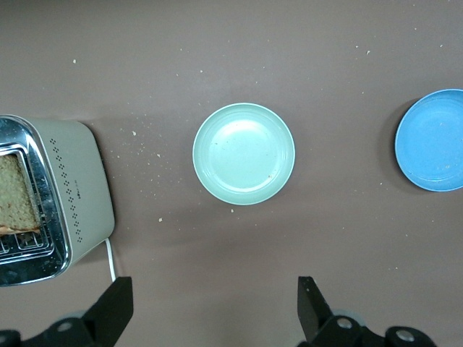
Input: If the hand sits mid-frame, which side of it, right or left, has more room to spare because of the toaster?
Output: Right.
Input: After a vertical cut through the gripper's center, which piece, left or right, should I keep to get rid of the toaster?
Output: Right.
